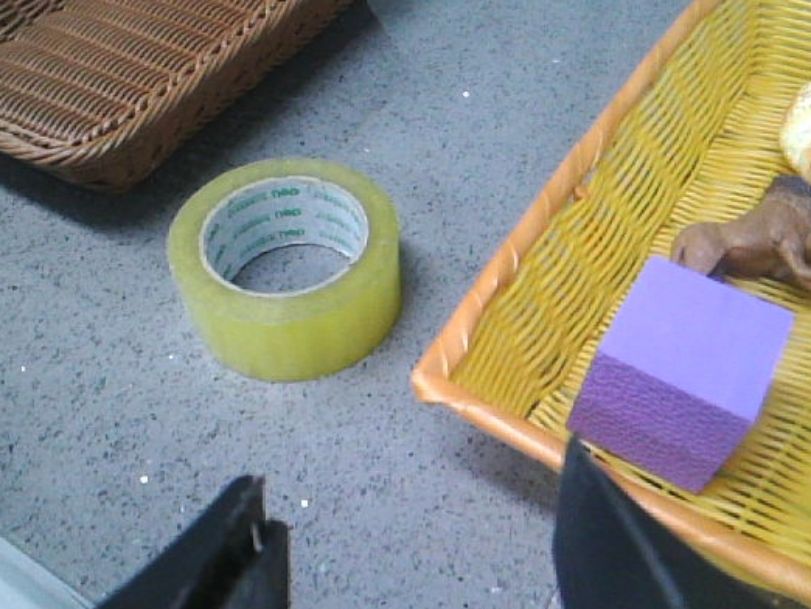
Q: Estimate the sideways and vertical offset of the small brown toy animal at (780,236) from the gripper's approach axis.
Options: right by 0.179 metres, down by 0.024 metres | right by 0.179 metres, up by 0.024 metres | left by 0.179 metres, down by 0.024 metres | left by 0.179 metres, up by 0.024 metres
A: right by 0.179 metres, down by 0.024 metres
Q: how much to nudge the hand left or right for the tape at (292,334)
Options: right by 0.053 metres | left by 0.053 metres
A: left by 0.053 metres
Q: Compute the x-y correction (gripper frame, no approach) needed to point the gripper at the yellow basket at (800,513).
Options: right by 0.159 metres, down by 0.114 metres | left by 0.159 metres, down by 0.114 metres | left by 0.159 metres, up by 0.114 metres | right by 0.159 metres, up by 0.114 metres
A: right by 0.159 metres, down by 0.114 metres
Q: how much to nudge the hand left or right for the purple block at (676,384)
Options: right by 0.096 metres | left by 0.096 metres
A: right by 0.096 metres
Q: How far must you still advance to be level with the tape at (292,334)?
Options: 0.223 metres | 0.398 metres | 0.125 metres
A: 0.223 metres
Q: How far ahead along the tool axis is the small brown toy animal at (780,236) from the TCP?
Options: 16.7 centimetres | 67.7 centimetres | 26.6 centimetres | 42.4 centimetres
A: 26.6 centimetres
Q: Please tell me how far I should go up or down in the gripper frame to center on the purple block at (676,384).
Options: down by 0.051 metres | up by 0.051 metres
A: down by 0.051 metres
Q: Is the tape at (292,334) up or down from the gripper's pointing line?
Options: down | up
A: down
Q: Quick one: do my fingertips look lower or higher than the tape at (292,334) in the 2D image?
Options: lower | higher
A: lower
